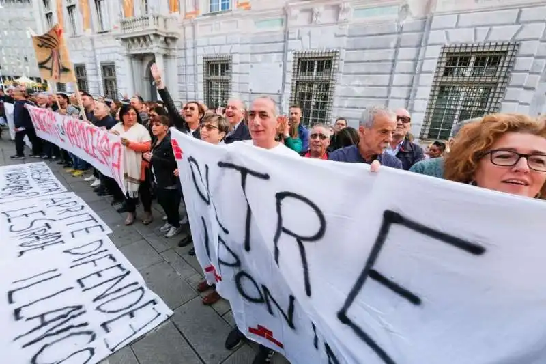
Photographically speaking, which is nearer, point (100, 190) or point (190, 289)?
point (190, 289)

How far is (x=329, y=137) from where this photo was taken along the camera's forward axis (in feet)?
8.78

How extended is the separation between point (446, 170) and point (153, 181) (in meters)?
3.94

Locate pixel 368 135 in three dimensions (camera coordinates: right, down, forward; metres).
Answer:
(0.76, -0.37, 1.92)

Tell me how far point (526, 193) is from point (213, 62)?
11561 mm

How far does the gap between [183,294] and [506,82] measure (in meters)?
8.22

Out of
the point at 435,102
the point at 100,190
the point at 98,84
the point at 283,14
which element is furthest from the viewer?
the point at 98,84

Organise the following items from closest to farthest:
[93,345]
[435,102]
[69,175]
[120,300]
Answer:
1. [93,345]
2. [120,300]
3. [69,175]
4. [435,102]

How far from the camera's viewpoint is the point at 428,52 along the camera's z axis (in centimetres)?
636

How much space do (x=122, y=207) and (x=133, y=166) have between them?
108 centimetres

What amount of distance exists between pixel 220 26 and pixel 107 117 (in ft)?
24.9

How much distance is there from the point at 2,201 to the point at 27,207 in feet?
1.86

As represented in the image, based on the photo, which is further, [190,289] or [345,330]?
[190,289]

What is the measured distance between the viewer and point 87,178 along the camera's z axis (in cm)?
536

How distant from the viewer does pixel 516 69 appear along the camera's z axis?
5648 millimetres

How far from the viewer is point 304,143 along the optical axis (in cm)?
427

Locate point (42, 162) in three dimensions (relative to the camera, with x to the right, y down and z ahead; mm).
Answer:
(-6064, -521, 6348)

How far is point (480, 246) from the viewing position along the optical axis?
0.76m

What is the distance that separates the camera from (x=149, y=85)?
13523 mm

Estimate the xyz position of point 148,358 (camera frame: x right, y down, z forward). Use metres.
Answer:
(-0.90, 1.28, 1.74)

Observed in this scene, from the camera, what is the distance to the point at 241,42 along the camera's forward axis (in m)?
9.48

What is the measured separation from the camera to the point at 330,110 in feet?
27.2

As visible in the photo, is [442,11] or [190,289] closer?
[190,289]
